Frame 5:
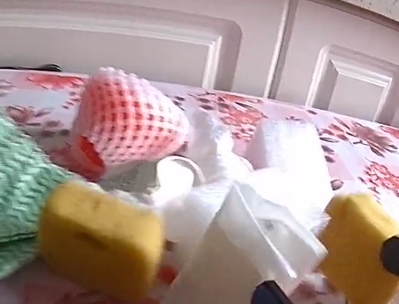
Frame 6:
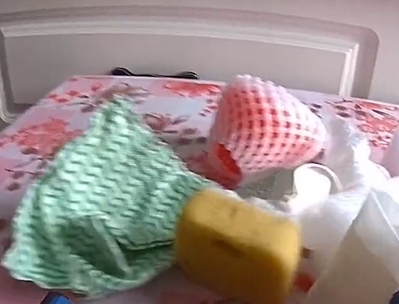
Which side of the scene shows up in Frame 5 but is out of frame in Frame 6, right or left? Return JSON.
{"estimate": "right"}

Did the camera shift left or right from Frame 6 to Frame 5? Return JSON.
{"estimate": "right"}

